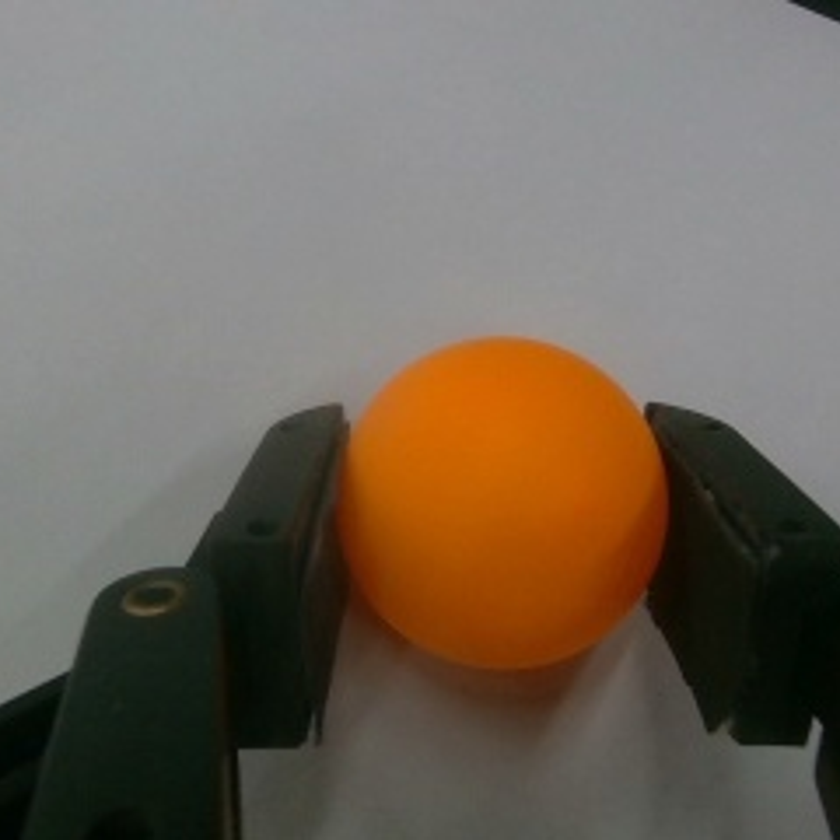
Q: Can you tell how far the orange ball located at (505, 481) is from the camera (cm)?
A: ~7.3cm.
Q: The orange ball located at (505, 481) less wide than 2cm? Yes or no?
A: No.
